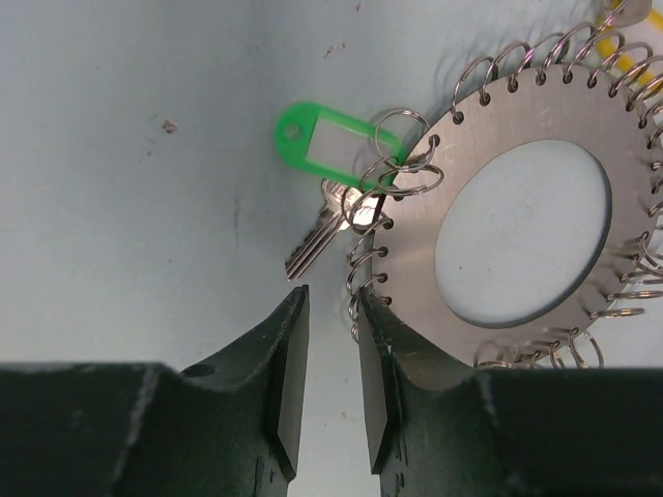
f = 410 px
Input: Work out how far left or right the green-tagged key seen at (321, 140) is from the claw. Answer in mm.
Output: It's 4 millimeters to the left.
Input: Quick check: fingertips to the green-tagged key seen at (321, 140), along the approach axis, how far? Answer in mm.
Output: Around 36 millimeters to go.
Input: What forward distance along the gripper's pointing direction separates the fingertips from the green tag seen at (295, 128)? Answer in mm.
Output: About 36 millimeters.
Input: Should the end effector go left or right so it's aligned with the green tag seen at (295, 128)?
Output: I'm going with left.
